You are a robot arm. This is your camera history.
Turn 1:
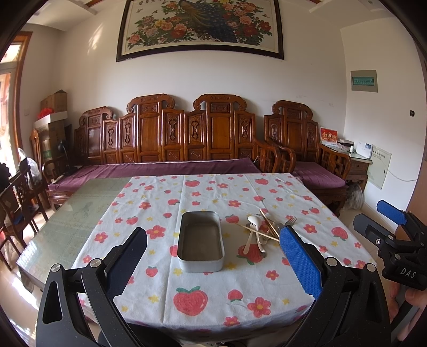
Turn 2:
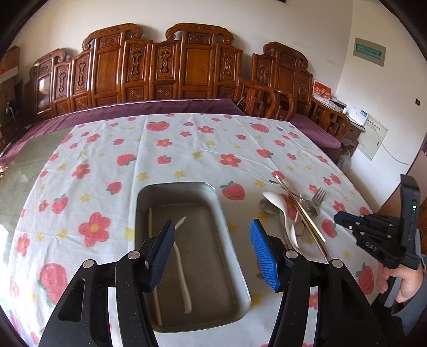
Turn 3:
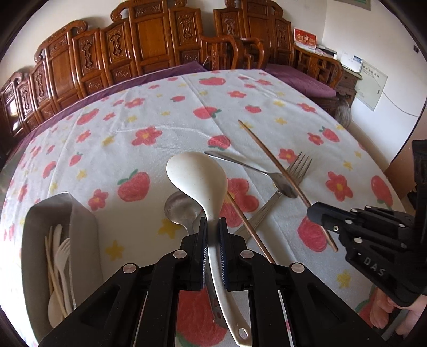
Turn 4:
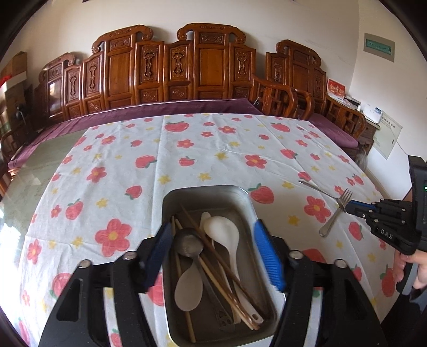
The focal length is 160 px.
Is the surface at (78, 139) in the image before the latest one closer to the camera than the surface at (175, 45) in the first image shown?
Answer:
yes
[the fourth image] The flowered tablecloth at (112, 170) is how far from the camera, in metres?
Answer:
0.33
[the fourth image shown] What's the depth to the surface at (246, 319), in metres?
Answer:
0.13
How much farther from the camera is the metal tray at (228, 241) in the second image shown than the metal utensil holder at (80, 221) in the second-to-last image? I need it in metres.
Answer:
0.08
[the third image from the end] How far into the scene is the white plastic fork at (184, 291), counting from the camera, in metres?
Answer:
0.18
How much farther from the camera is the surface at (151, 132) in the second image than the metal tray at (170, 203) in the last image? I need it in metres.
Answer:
0.24
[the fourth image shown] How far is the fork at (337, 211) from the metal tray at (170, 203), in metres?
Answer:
0.34
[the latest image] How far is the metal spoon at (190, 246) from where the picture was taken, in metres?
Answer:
0.21
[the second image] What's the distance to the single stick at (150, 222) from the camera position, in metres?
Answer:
0.25
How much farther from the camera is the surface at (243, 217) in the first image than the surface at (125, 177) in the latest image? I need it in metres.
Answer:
0.29
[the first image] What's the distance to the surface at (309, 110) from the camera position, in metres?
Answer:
1.51
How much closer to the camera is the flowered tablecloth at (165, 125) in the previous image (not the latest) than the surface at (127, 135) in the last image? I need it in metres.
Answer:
0.17
